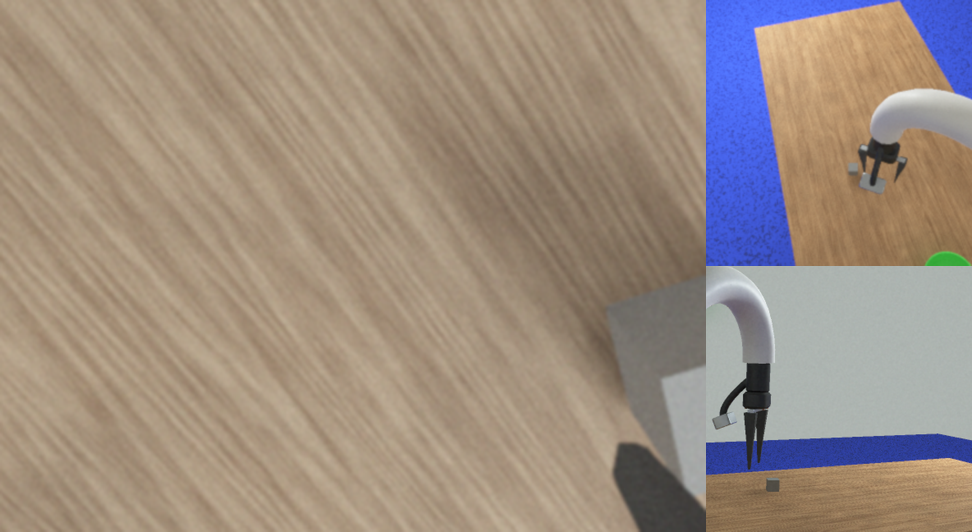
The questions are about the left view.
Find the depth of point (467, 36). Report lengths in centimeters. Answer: Roughly 13.7 cm.
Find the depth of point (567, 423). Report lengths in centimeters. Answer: Roughly 17.1 cm.
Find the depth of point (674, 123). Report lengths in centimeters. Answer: Roughly 14.7 cm.
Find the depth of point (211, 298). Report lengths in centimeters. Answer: Roughly 15.3 cm.
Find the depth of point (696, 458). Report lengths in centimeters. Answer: Roughly 14.5 cm.
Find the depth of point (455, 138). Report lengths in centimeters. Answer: Roughly 14.4 cm.
